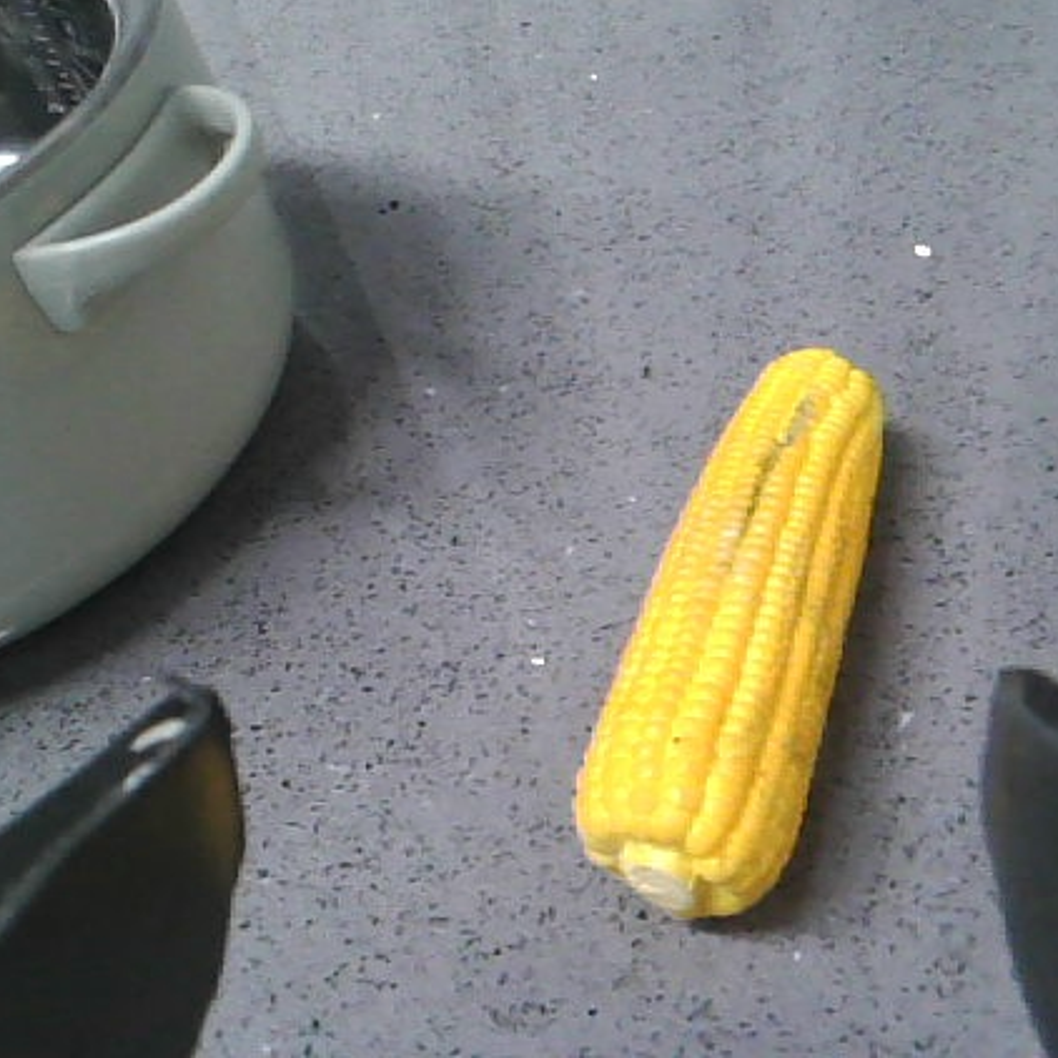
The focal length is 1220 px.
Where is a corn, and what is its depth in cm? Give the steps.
Pixel: (740, 618)
Edges: (647, 595), (841, 665)
Apparent span = sqrt((841 - 647)**2 + (665 - 595)**2) = 206 px
Physical span ~ 4.8 cm
Depth = focal length * physical span / apparent span = 1220 * 4.8 / 206 = 28.4 cm
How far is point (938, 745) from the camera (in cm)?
30.2
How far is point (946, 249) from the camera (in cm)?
42.7
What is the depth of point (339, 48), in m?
0.584
